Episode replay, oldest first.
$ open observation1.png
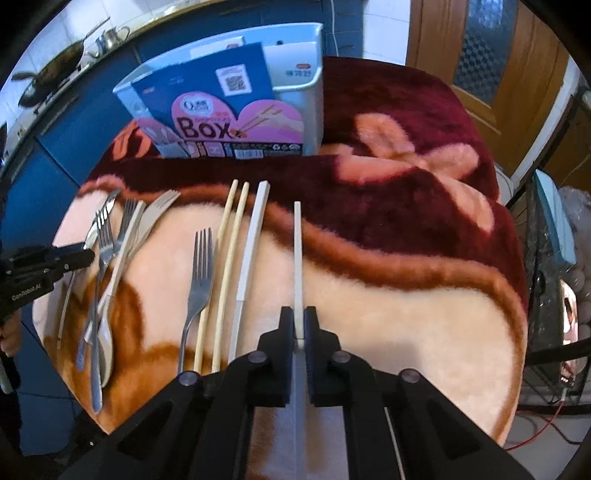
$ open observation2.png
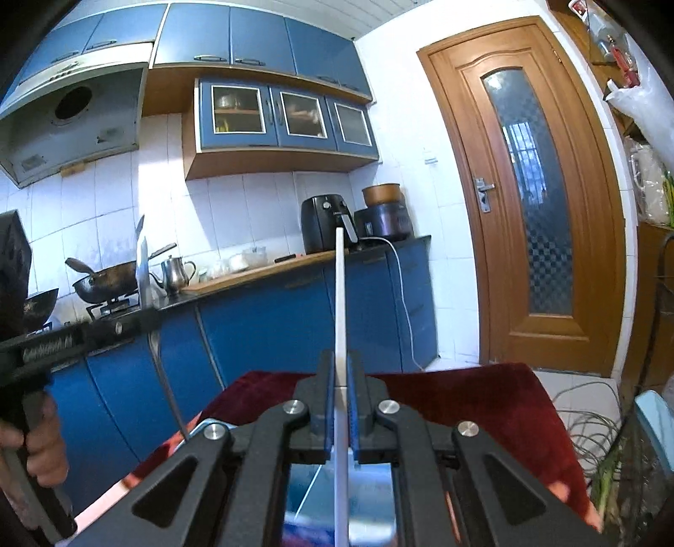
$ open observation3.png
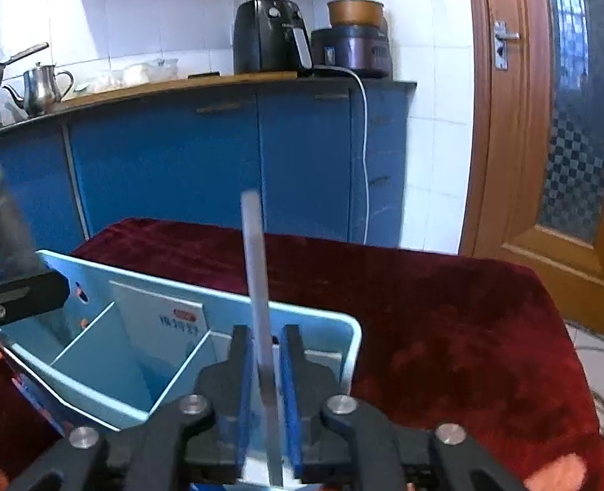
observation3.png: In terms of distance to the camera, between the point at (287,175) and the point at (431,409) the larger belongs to the point at (287,175).
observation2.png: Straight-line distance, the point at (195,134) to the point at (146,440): 1096 mm.
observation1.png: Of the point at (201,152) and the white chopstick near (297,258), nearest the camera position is the white chopstick near (297,258).
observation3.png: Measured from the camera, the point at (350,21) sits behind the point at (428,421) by 960 mm.
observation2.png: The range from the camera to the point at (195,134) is 770 mm.
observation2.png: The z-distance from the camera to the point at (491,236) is 1132 mm.
